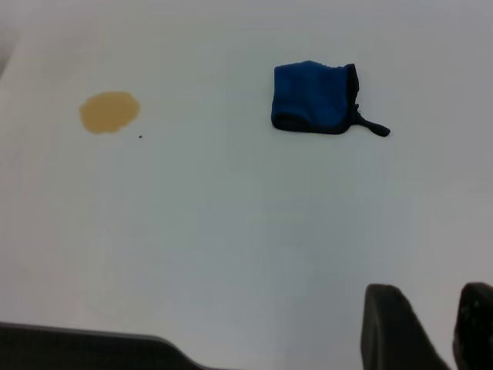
**Question:** Please tell me the depth of the rag as seen from the camera. Round it.
**Answer:** 61 centimetres

**Question:** Determine the physical width of the stain. Round it.
**Answer:** 8 centimetres

**Question:** What distance separates the stain from the camera? Round it.
**Answer:** 62 centimetres

**Question:** Could you tell me how far apart the stain located at (109, 112) and the rag located at (314, 98) really are? Round it.
**Answer:** 27 centimetres

